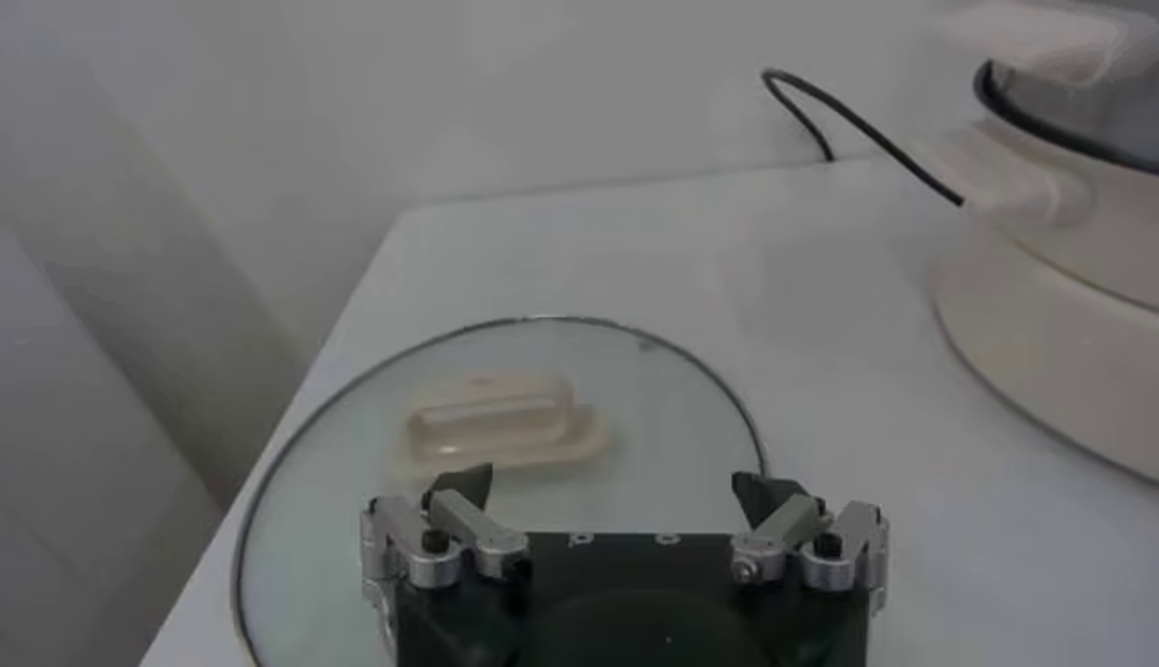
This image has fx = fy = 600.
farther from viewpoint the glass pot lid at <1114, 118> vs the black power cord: The black power cord.
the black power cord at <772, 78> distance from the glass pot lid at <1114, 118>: 29.3cm.
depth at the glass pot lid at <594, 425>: 30.8cm.
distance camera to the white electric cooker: 28.8cm.
